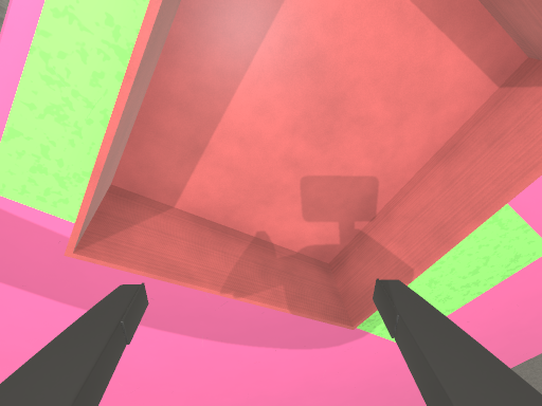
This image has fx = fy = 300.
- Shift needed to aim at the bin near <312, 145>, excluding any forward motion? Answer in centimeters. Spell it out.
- right four centimetres, up one centimetre
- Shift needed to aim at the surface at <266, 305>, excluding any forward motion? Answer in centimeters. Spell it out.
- right zero centimetres, down ten centimetres
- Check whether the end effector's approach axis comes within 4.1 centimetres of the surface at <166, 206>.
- no
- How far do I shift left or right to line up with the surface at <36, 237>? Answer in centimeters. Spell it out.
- left twenty-one centimetres
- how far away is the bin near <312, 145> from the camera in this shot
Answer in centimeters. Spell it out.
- twenty-five centimetres
